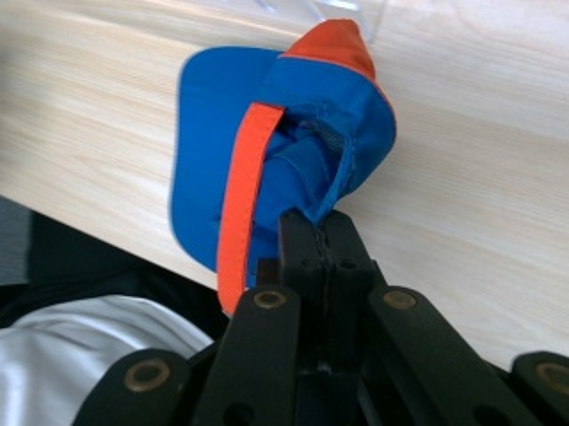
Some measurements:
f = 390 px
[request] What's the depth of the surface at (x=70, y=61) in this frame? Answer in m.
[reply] 0.350m
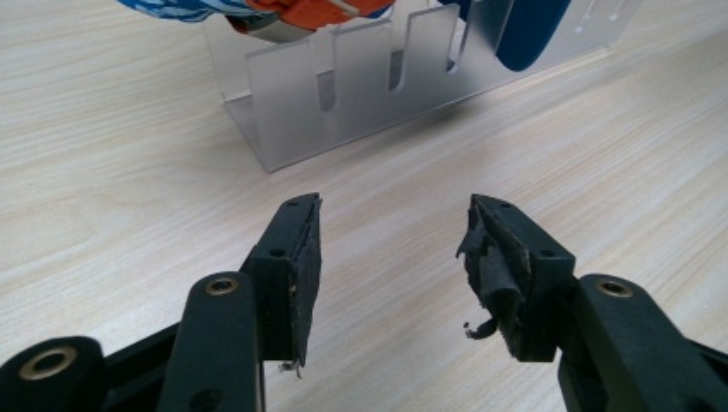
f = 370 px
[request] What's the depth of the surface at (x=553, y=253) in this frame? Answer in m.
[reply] 0.075m
